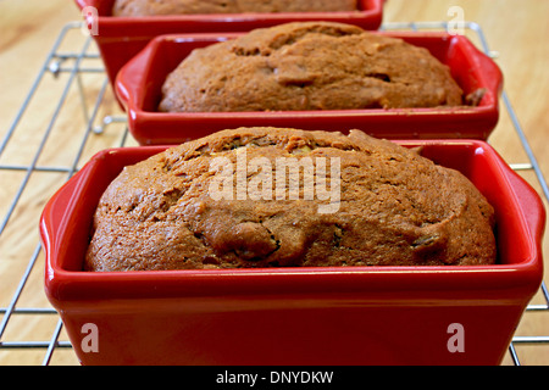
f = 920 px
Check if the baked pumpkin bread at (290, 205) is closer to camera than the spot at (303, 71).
yes
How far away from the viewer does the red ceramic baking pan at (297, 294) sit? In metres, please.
0.281m
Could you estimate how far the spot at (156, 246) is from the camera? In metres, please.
0.300m
